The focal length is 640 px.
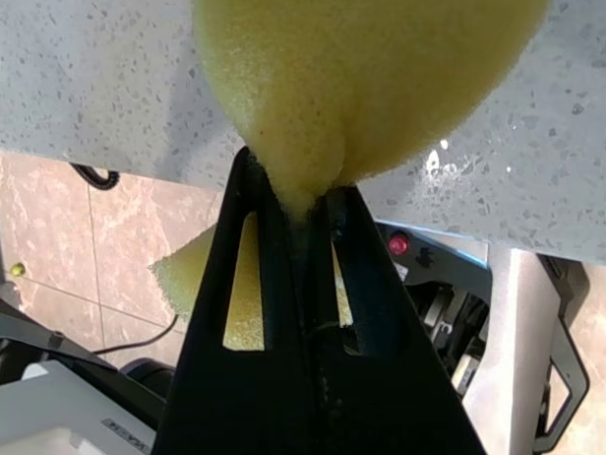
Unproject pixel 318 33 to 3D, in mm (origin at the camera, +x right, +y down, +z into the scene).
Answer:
(2, -29, 94)

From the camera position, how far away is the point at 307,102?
97 mm

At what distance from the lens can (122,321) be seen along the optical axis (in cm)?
167.7

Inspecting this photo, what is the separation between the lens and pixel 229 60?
0.10 meters

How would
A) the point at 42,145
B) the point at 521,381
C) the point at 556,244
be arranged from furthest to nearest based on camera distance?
1. the point at 521,381
2. the point at 42,145
3. the point at 556,244

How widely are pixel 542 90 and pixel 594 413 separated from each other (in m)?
1.08

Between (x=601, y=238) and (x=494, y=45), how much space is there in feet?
0.48

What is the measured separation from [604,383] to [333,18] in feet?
3.87

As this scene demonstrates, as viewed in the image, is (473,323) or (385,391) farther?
(473,323)

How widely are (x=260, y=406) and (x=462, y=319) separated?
1012mm

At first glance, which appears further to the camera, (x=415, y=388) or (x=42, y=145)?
(x=42, y=145)

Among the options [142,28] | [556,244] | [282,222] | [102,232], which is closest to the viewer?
[282,222]

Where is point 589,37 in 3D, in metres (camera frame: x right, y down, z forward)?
(0.090, -0.060, 0.208)

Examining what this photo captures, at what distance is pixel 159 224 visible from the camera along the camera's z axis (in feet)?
4.92

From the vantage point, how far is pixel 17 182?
1.70 metres

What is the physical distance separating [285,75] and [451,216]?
0.542 ft

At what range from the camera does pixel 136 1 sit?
278mm

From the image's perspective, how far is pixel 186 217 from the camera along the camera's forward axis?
145.5cm

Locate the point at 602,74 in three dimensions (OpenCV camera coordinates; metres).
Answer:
(0.094, -0.049, 0.211)

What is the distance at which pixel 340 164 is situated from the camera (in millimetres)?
102

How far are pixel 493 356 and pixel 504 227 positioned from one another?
74.1cm

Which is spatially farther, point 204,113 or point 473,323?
point 473,323

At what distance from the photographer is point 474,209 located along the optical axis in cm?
24.4
